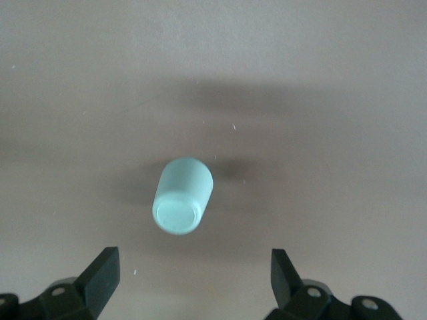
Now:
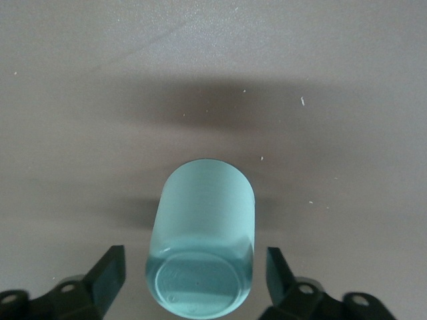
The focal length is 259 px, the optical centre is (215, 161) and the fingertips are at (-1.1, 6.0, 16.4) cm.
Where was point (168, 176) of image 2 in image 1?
[164, 168]
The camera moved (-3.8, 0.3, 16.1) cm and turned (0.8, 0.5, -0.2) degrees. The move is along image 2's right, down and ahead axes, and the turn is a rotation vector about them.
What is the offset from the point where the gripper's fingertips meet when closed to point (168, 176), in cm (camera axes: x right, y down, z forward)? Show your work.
Same point in image 1: (164, 168)
Lens distortion: small
Corrected for the turn = (164, 168) rotated by (-0.8, -0.5, 0.2) degrees = (162, 171)
Disparity in x = 162 - 168 = -6 px, too small to triangulate
Depth ~ 19.7 cm
Right of the camera = (x - centre x) * depth / focal length = (168 - 215) * 19.7 / 259 = -3.6 cm
Down from the camera = (y - centre y) * depth / focal length = (176 - 161) * 19.7 / 259 = 1.1 cm
From the fingertips = (right, down, depth) - fingertips = (-3.6, 1.1, 19.7) - (-1.1, 6.0, 16.4) = (-2.5, -4.9, 3.3) cm
Between the fingers? no
